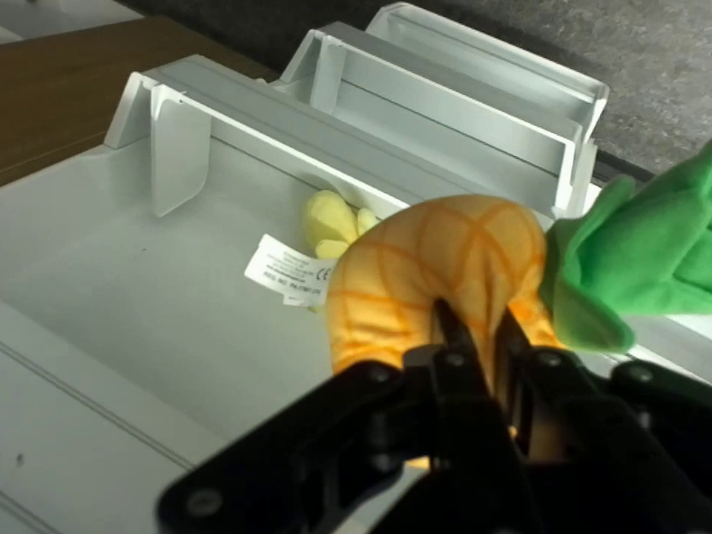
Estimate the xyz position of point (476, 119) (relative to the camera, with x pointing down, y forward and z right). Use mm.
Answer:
(-216, 790, 176)

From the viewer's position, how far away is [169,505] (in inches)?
3.33

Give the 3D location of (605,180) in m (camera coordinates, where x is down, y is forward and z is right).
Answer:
(-0.193, 1.201, 0.556)

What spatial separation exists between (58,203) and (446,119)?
0.54 meters

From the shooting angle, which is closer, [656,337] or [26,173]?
[26,173]

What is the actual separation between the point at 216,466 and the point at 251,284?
0.48m

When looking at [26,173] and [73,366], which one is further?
[26,173]

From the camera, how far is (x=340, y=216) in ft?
1.77

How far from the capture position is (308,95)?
0.85 meters

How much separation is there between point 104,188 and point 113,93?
0.72 m

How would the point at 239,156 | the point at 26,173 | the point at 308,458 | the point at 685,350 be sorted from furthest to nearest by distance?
the point at 685,350 > the point at 26,173 > the point at 239,156 > the point at 308,458

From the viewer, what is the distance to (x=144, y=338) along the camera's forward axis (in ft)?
1.59

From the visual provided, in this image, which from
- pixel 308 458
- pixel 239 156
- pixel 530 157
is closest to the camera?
pixel 308 458

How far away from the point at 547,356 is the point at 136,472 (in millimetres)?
181

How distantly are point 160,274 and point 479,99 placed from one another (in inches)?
18.08

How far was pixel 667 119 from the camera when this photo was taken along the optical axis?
47.52 inches

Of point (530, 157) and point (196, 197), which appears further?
point (530, 157)

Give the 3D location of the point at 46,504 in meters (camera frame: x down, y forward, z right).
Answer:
(0.091, 0.210, -0.118)

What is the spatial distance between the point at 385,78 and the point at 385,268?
27.88 inches

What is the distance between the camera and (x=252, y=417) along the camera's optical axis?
17.87 inches

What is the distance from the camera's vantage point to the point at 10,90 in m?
1.05

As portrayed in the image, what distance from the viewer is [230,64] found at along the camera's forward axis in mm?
1470

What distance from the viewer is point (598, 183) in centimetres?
119.1
